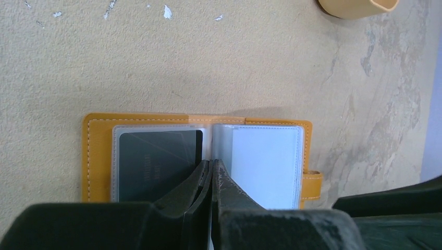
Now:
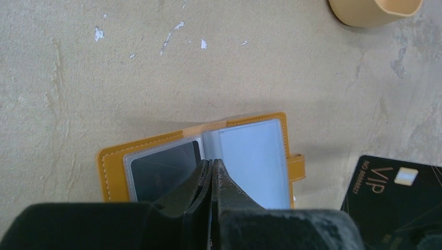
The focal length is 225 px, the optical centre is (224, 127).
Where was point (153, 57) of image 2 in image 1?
[93, 20]
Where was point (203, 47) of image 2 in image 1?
[167, 16]
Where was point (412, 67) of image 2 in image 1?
[377, 66]
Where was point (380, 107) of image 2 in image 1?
[349, 104]
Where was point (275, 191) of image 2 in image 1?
hidden
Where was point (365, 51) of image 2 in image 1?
[340, 44]
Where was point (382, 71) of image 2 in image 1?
[353, 67]
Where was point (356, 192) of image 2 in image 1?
moved
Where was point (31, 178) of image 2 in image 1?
out of view
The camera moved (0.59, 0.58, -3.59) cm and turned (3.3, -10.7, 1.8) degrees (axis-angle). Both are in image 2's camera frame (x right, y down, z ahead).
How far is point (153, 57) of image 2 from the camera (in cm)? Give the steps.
Same point in image 1: (93, 20)
Lens distortion: small
Without the rotation = (93, 20) rotated by (-3.3, 10.7, -1.8) degrees = (144, 47)
Shift in y = 47 - 57 = -10 px
Pixels from centre = 47 - 127 = -80 px
Depth = (focal length * move down - pixels from centre * move ahead) / shift = (225 * 0.58 - (-80) * (-3.59)) / (-10) = (130.5 - 287.2) / (-10) = -156.7 / (-10) = 15.7 cm
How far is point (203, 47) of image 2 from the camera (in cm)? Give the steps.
Same point in image 1: (167, 16)
Lens distortion: small
Without the rotation = (167, 16) rotated by (-3.3, 10.7, -1.8) degrees = (208, 36)
Shift in y = 36 - 47 = -11 px
Pixels from centre = 36 - 127 = -91 px
Depth = (focal length * move down - pixels from centre * move ahead) / shift = (225 * 0.58 - (-91) * (-3.59)) / (-11) = (130.5 - 326.69) / (-11) = -196.19 / (-11) = 17.8 cm
